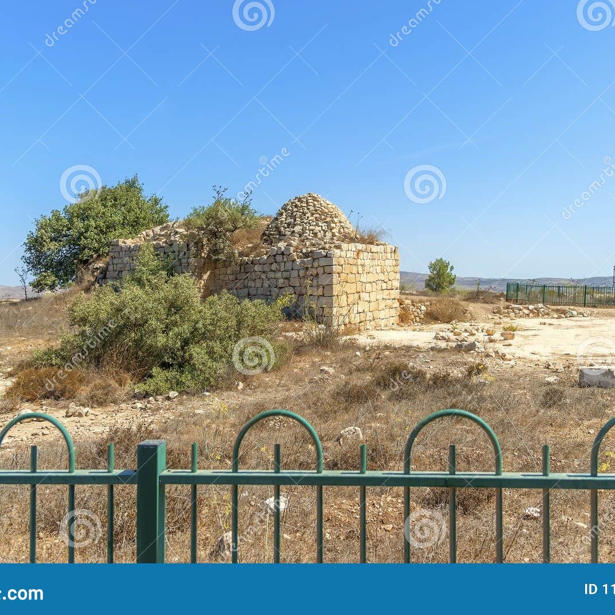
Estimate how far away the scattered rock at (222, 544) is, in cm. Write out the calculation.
Opposite edges: (226, 531), (226, 561)
True size ≈ 17.7 cm
Size in the image = 561 − 531 = 30 px
Focal length ≈ 520 px
Distance from the camera = focal length × true size / size in the image = 520 × 17.7 / 30 = 306.8 cm
